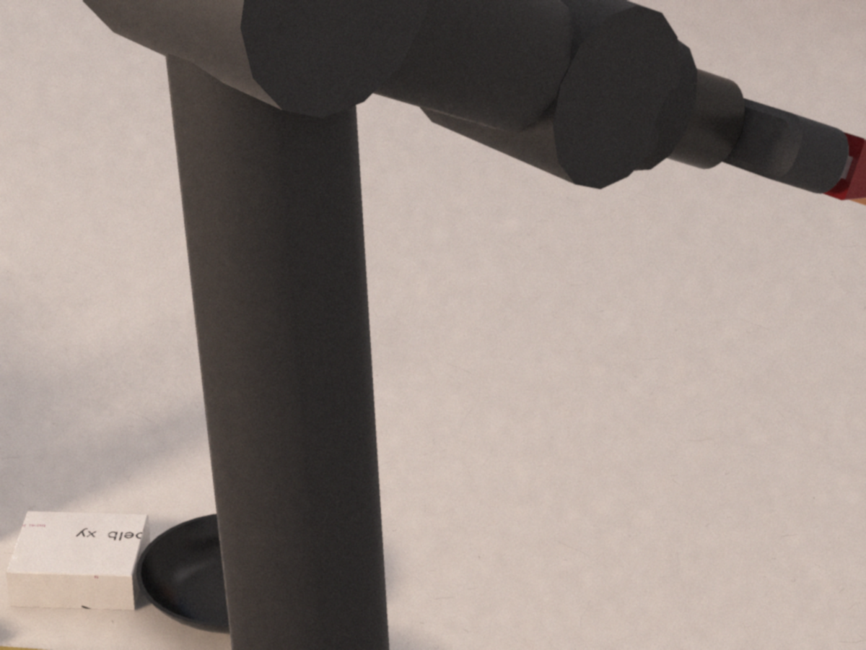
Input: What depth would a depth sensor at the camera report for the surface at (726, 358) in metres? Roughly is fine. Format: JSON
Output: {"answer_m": 1.7}
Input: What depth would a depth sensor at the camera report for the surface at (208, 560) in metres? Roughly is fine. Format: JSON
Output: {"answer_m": 1.4}
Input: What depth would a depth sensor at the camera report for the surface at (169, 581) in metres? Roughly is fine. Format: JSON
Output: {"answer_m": 1.4}
